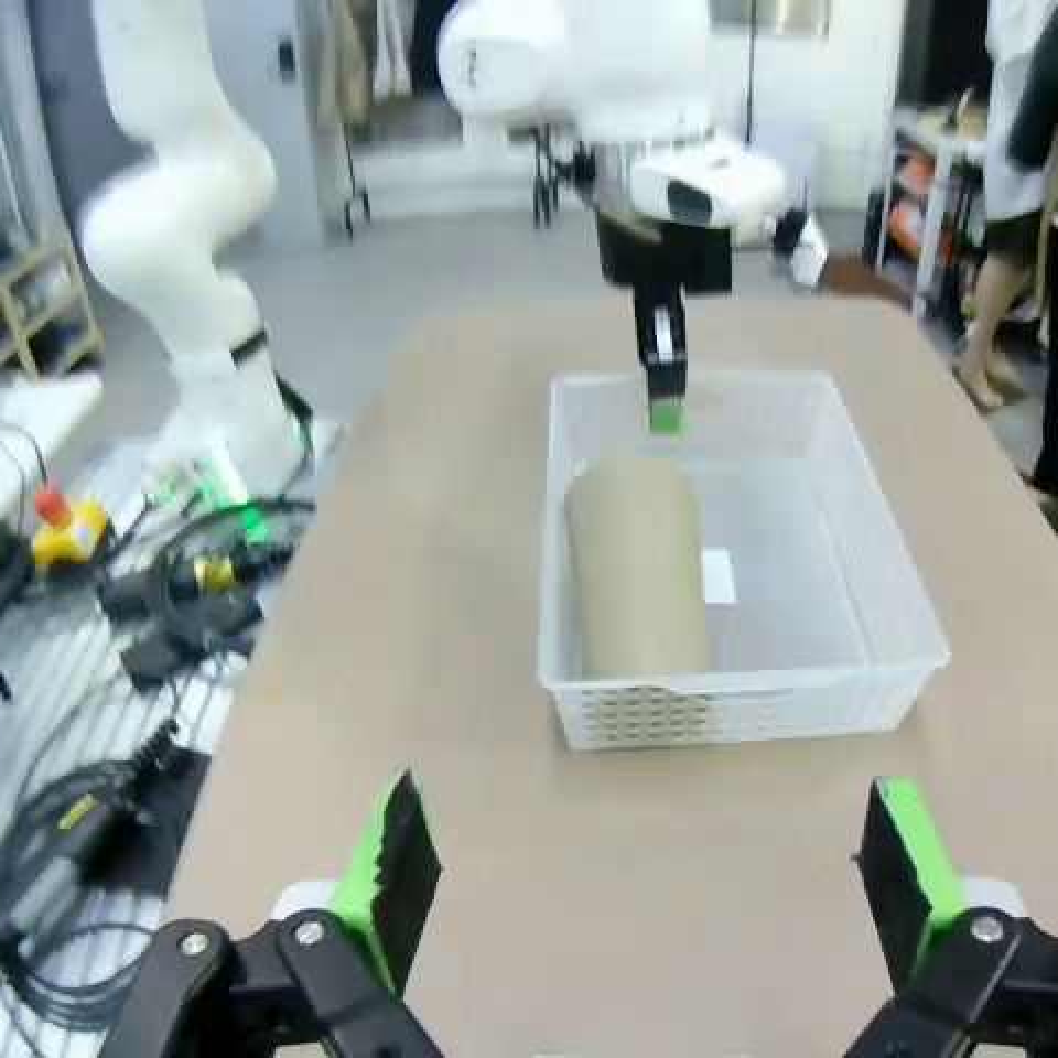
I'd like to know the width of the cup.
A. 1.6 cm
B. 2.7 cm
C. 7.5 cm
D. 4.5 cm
C.
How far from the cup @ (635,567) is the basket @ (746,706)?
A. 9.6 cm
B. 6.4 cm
A.
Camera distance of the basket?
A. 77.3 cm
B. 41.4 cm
B.
